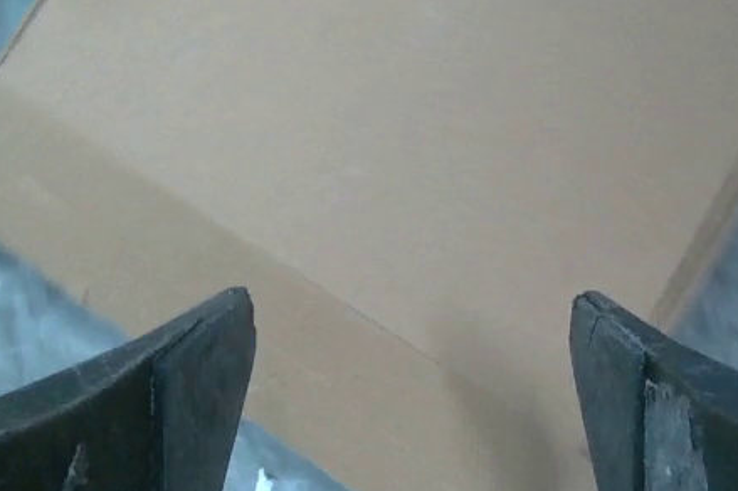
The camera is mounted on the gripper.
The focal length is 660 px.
Prompt: How far to the side of the end effector does the cardboard at (419, 83) lie?
Response: Left 0.4cm.

Prompt: Moving forward 20cm along where it's aimed, does the hand stay short of the cardboard at (419, 83)? Answer yes or no.
Response: No.

